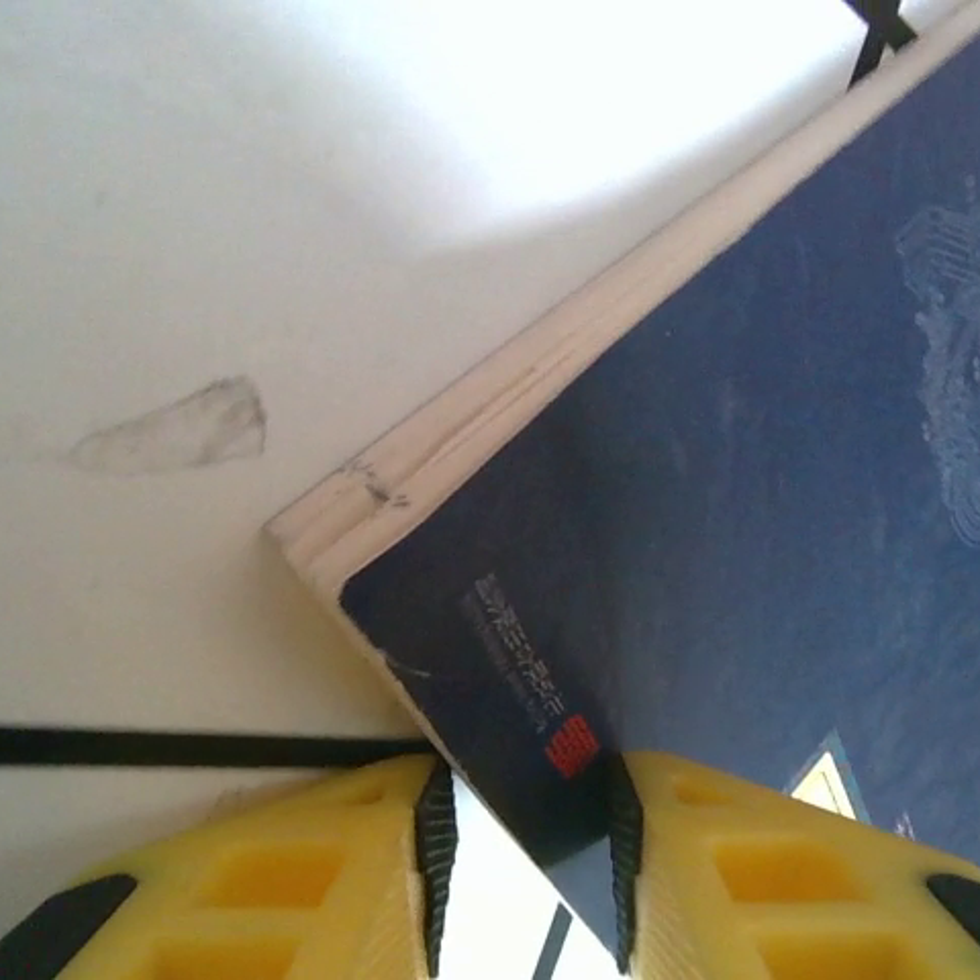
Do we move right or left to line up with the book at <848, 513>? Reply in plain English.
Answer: To line up with the book at <848, 513>, the gripper must shift right.
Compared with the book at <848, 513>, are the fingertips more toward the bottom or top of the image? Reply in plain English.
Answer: The fingertips are closer to the bottom edge than the book at <848, 513>.
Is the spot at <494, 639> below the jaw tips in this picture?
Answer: No.
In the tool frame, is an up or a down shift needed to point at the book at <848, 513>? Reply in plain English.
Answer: In the gripper frame, the vertical direction toward the book at <848, 513> is up.
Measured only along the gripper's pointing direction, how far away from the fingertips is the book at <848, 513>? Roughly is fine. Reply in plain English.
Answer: Ignoring sideways offset, the book at <848, 513> is ahead of the fingertips along the gripper's pointing direction by 0.03 metres.
